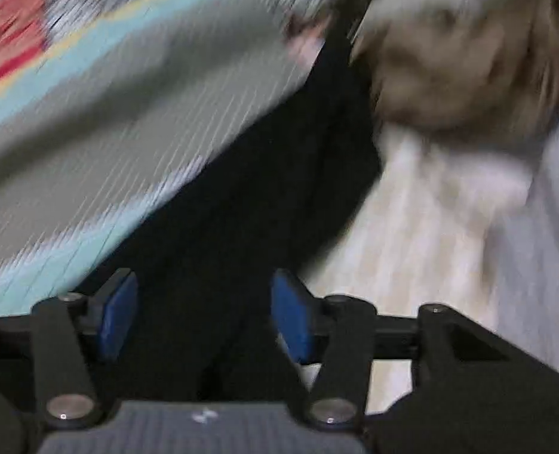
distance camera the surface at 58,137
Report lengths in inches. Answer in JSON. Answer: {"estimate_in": 18}
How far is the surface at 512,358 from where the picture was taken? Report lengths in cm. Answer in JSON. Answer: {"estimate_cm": 7}
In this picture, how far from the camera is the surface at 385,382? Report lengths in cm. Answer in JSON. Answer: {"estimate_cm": 22}
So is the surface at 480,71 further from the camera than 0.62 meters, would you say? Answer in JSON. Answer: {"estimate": false}
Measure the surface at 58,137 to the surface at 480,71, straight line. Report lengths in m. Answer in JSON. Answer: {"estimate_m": 0.43}
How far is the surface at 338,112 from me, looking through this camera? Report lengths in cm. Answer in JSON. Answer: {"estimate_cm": 33}
